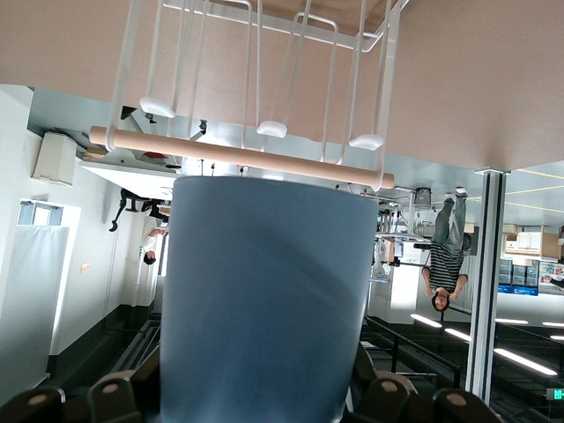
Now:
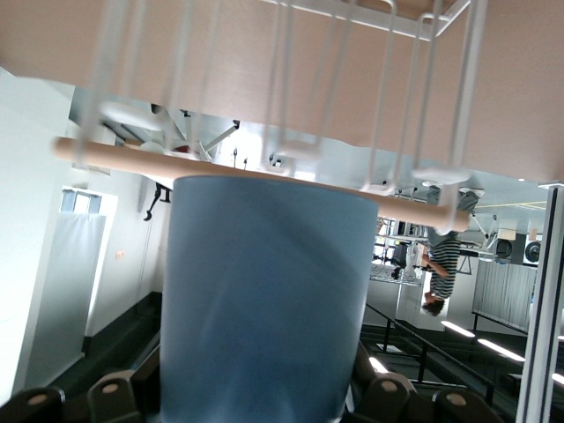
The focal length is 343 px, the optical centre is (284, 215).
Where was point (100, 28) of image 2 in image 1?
[91, 40]
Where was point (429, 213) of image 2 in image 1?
[364, 175]
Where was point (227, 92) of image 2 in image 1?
[202, 95]
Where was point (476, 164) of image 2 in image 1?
[421, 154]
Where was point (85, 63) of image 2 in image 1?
[71, 70]
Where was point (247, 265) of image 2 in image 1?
moved
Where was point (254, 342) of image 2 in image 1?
moved
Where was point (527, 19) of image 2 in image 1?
[432, 37]
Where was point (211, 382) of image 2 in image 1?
moved
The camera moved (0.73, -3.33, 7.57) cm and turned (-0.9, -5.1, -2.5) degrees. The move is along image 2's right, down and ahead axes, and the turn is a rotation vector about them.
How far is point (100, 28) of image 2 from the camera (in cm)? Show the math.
Same point in image 1: (91, 40)
Lens distortion: small
Corrected for the turn = (91, 40) rotated by (0.9, 5.1, 2.5) degrees = (136, 34)
Parallax in x = 136 - 100 = 36 px
Pixels from centre = 136 - 284 = -148 px
Depth = (focal length * move right - pixels from centre * move ahead) / parallax = (343 * 0.73 - (-148) * 7.57) / 36 = (250.39 - (-1120.36)) / 36 = 1370.75 / 36 = 38.1 cm
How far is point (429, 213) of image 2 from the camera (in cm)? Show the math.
Same point in image 1: (364, 175)
Lens distortion: small
Corrected for the turn = (364, 175) rotated by (0.9, 5.1, 2.5) degrees = (399, 173)
Parallax in y = 173 - 213 = -40 px
Pixels from centre = 173 - 215 = -42 px
Depth = (focal length * move down - pixels from centre * move ahead) / parallax = (343 * (-3.33) - (-42) * 7.57) / (-40) = (-1142.19 - (-317.94)) / (-40) = -824.25 / (-40) = 20.6 cm
